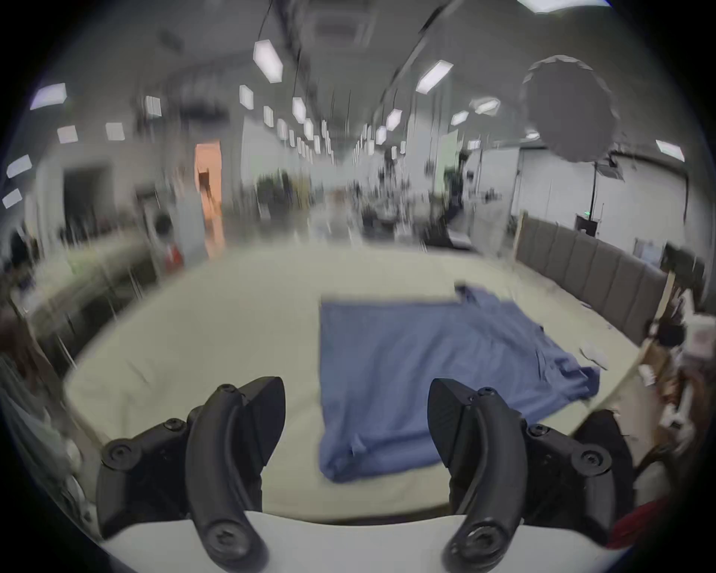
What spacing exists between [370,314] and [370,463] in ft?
1.247

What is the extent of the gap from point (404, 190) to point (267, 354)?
427.3 centimetres

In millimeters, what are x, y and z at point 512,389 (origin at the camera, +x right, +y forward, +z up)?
(310, 317, -205)

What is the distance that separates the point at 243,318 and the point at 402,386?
0.420 meters

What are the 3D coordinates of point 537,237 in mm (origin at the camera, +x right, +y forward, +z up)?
(1191, 1052, 334)

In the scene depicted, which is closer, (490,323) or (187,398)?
(187,398)

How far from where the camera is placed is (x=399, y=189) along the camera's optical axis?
3.888m

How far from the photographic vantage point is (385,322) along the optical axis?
53.1cm

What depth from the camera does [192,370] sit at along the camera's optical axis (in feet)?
1.042

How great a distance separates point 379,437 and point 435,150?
6.911 meters

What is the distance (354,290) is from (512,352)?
1.641ft

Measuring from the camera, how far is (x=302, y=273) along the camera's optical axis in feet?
2.602

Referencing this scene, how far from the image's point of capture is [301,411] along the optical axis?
0.288m

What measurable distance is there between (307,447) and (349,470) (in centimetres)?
6.7

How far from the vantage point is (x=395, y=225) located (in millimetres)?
4187

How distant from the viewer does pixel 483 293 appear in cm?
68.5

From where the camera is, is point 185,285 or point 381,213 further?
point 381,213

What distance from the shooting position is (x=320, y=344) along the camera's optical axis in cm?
43.9

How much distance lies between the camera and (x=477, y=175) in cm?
303.8

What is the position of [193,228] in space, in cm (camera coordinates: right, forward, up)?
(-209.4, 210.5, 75.5)

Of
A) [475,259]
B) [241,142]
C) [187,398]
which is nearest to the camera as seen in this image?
[187,398]

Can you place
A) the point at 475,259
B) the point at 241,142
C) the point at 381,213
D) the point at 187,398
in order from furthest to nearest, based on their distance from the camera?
the point at 241,142, the point at 381,213, the point at 475,259, the point at 187,398

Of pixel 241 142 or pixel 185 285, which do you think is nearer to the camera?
pixel 185 285
